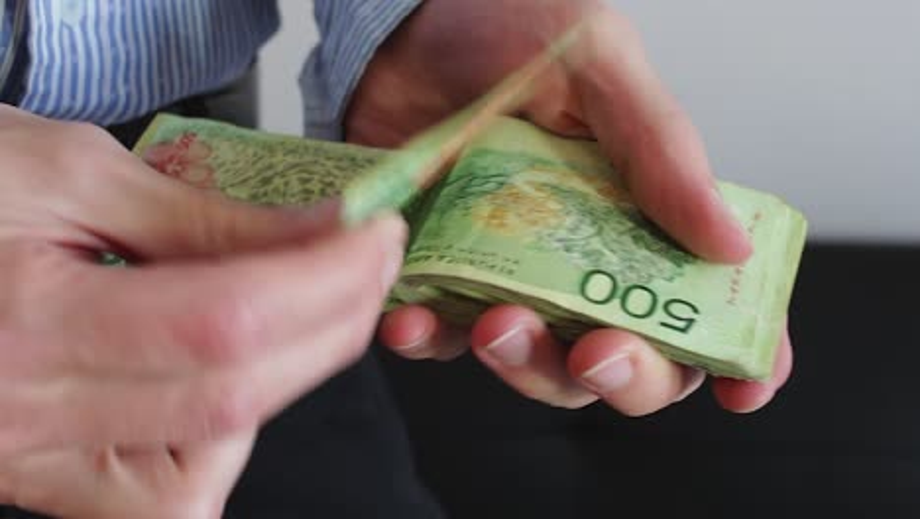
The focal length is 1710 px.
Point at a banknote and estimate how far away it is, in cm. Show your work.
Position in the image: (529, 232)
Opposite edges: (146, 132), (783, 303)
Size in the image = sqrt((783 - 146)**2 + (303 - 132)**2) = 660 px
Actual size ~ 14.8 cm
Depth = focal length * actual size / size in the image = 1710 * 14.8 / 660 = 38.3 cm
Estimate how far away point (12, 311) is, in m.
0.284
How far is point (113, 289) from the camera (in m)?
0.278
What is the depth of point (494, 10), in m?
0.437
